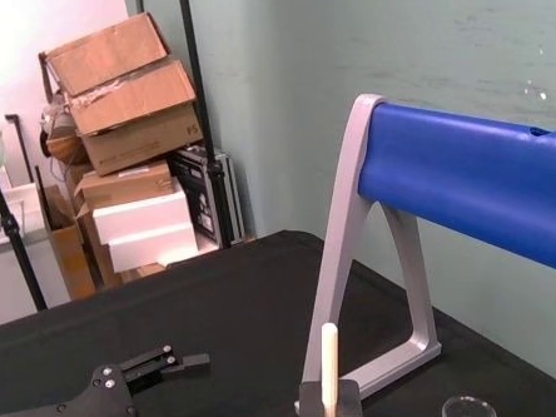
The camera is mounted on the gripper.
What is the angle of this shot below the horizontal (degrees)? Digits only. 22
